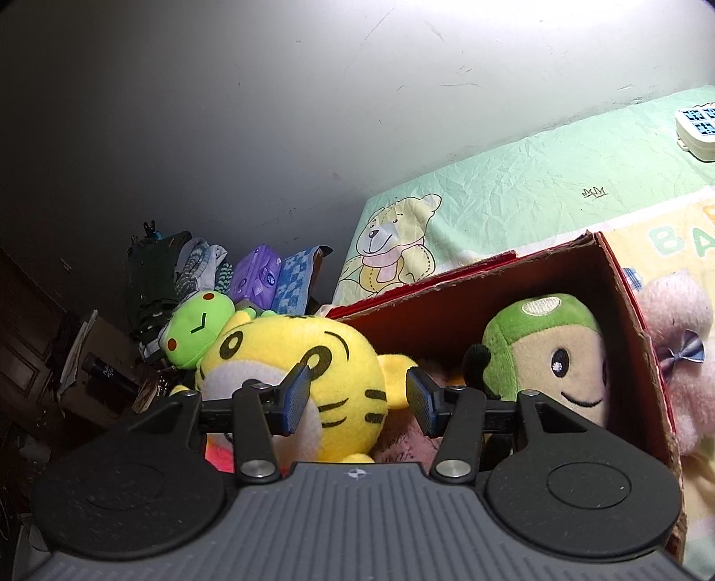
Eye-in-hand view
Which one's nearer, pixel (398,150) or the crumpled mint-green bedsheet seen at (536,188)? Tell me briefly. That would be the crumpled mint-green bedsheet seen at (536,188).
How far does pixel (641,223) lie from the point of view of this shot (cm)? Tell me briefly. I'd say 24.9 cm.
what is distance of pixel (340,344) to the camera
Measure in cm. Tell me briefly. Roughly 17.4 cm from the viewpoint.
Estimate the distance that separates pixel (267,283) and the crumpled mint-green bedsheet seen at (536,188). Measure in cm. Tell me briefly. ~48.4 cm
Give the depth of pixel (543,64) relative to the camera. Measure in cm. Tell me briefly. Pixel (543,64) sits about 36.3 cm away.
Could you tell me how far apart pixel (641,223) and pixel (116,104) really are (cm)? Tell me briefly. Roughly 96.7 cm.
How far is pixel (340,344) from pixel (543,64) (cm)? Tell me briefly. About 51.1 cm, straight-line.
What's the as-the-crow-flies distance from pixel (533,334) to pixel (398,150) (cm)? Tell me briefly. approx 48.3 cm
